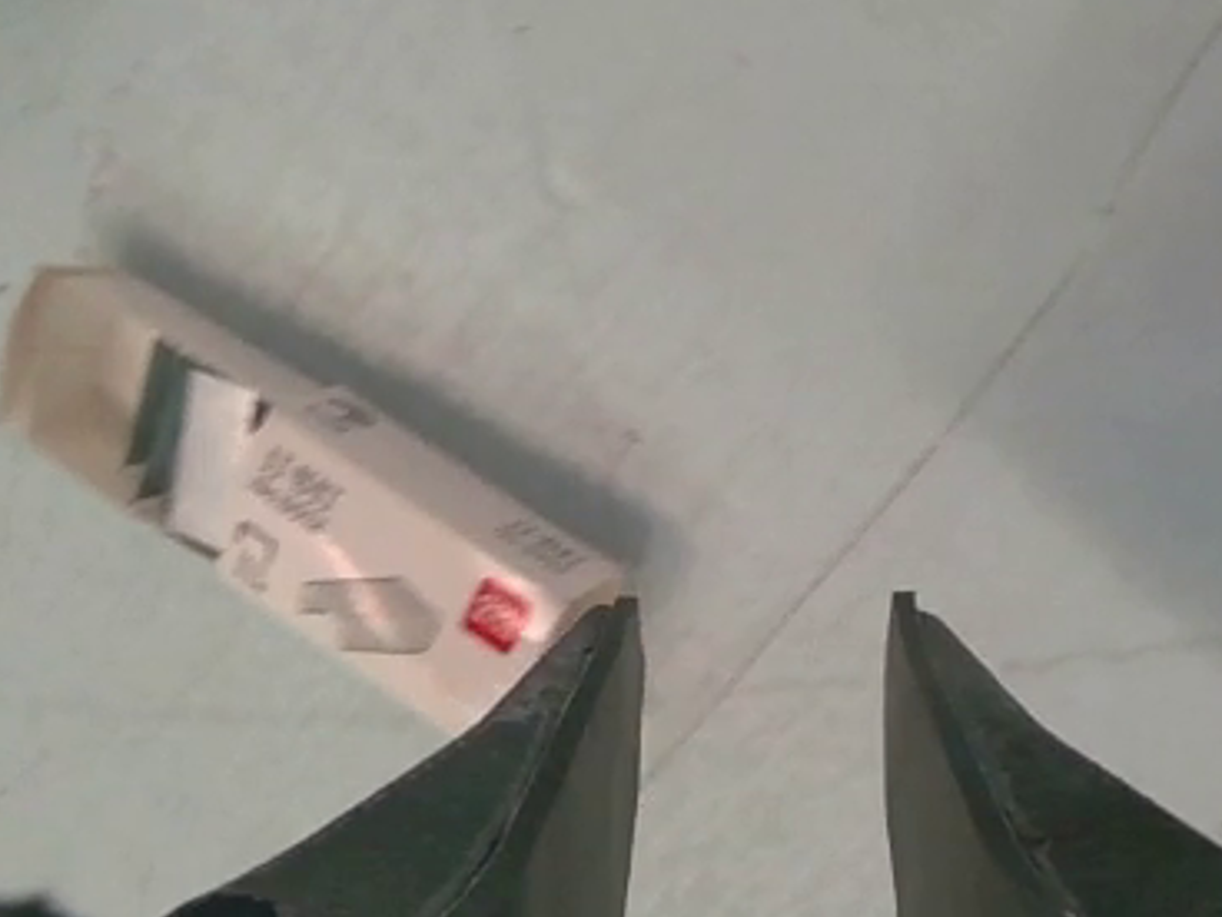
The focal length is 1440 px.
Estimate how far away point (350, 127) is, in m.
0.210
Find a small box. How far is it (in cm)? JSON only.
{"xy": [343, 523], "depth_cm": 20.0}
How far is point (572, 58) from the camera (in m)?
0.196
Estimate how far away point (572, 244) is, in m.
0.201
